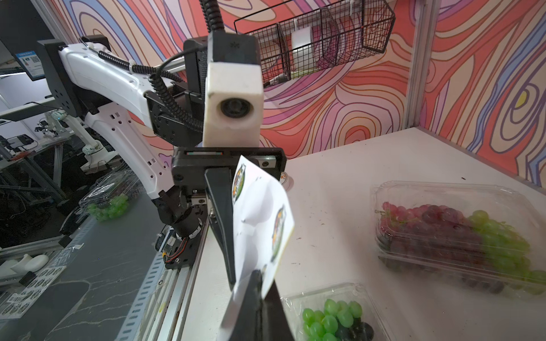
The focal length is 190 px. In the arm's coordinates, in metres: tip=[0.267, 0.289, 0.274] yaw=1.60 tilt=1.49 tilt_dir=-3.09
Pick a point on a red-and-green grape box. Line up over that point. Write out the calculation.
Red-and-green grape box: pixel (454, 233)
Going straight down, the gripper lands: below the picture
Gap right in the picture ≈ 0.260 m
Gap up in the picture ≈ 0.152 m
Picture right, in the arm's axes = (cos(yaw), sin(yaw)) = (cos(1.60), sin(1.60)) = (-0.029, 1.000)
Picture up, in the arm's axes = (-sin(yaw), cos(yaw)) = (-1.000, -0.029)
Move = gap right × picture right + gap up × picture up = 0.260 × (-0.029, 1.000) + 0.152 × (-1.000, -0.029) = (-0.160, 0.256) m
New position = tip + move = (0.267, 0.289) + (-0.160, 0.256) = (0.107, 0.545) m
Length of the move = √((-0.160)² + 0.256²) = 0.302 m
Lined up already (within 0.02 m)? 0.302 ≥ 0.02, so no
